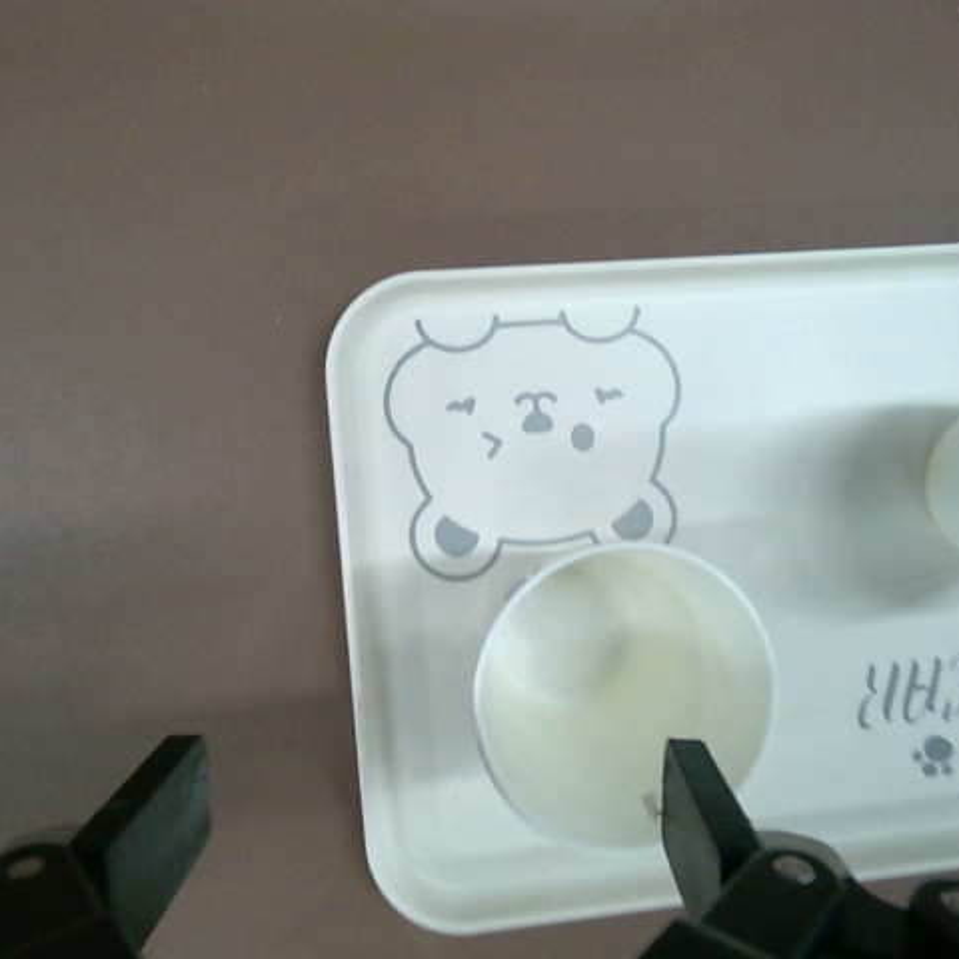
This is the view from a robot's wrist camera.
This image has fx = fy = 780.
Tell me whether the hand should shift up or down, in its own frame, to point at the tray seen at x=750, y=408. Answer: up
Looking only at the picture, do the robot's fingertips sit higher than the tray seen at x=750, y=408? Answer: no
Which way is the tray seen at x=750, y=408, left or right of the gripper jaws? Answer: right
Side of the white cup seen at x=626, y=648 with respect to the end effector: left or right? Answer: right
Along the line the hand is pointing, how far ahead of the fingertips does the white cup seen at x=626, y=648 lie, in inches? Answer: 4.2 inches
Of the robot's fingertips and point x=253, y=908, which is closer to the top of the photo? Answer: the robot's fingertips
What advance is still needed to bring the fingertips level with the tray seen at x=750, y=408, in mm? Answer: 118 millimetres
